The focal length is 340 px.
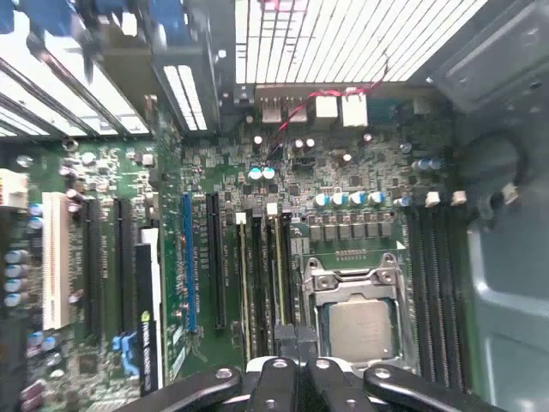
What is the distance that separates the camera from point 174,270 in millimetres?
183

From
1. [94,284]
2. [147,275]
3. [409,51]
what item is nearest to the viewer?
[147,275]

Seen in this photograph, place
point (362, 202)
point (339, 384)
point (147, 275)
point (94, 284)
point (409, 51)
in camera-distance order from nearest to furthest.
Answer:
point (339, 384)
point (147, 275)
point (409, 51)
point (94, 284)
point (362, 202)

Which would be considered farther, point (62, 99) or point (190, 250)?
point (190, 250)

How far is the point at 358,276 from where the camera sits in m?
0.239

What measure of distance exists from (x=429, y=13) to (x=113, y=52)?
0.139 metres

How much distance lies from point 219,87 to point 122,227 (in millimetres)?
113

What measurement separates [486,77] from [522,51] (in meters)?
0.025

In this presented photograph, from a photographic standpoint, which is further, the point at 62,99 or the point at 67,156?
the point at 67,156

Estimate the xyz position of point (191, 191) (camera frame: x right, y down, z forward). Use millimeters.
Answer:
(-57, -13, 239)

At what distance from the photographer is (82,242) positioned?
223 millimetres

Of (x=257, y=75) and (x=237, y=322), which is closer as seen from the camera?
(x=257, y=75)

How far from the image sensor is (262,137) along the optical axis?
244 millimetres

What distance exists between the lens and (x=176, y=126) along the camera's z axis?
0.680 ft

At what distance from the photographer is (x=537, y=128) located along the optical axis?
19.3 cm

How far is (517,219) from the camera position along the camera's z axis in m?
0.214

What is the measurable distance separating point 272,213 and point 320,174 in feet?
0.169

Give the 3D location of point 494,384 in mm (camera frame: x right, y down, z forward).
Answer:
(156, 122, 237)

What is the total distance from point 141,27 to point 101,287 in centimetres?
16.7

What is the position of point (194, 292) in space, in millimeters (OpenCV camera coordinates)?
(-53, 55, 230)

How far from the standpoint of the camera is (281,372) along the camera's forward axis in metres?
0.108

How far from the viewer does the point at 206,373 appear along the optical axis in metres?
0.102

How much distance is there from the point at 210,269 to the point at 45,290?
10.2 centimetres
